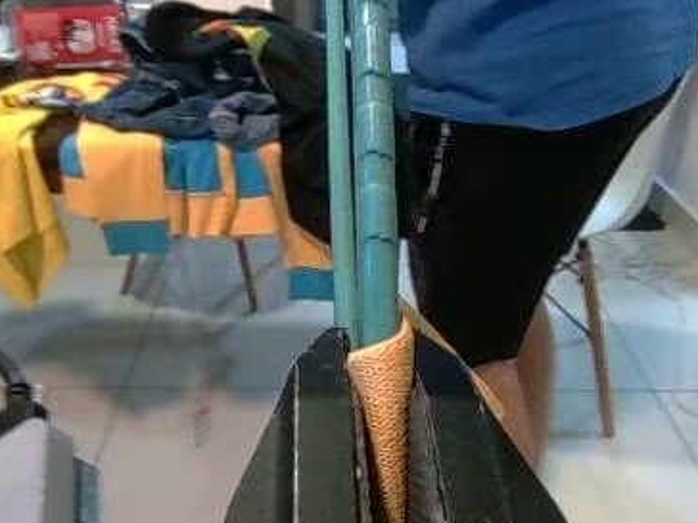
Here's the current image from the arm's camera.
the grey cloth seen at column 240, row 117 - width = 8.7cm
